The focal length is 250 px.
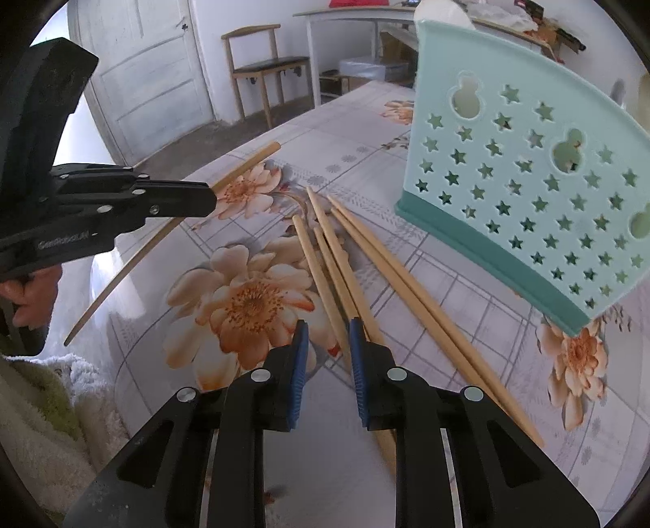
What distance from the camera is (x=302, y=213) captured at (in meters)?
0.189

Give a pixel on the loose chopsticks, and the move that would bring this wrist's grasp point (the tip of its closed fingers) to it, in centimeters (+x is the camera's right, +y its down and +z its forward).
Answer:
[345,276], offset (0.7, -3.0, 2.2)

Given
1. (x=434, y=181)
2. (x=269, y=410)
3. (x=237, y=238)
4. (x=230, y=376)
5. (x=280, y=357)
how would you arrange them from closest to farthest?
1. (x=269, y=410)
2. (x=280, y=357)
3. (x=230, y=376)
4. (x=434, y=181)
5. (x=237, y=238)

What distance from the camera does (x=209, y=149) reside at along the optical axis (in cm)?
124.9

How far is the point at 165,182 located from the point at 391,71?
1.328 metres

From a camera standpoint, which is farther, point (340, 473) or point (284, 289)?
point (284, 289)

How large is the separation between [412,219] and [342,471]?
0.168m

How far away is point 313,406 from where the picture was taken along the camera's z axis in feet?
0.365

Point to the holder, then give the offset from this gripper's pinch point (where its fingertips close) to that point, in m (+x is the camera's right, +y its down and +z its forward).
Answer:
(528,183), offset (0.102, -0.080, -0.033)

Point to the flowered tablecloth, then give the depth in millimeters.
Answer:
(252, 301), 147 millimeters

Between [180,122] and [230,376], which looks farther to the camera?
[180,122]

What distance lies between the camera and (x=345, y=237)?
17.4cm

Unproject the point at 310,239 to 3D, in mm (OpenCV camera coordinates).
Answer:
(-15, -19, 173)

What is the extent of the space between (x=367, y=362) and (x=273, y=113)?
1.825 meters

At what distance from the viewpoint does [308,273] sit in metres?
0.158

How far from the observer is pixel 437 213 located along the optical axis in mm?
159

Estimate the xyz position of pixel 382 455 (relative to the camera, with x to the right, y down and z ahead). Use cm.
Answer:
(2.4, 9.2, 9.5)

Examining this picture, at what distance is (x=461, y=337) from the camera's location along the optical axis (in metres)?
0.124

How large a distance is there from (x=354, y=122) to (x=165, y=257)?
271 mm

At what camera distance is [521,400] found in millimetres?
99
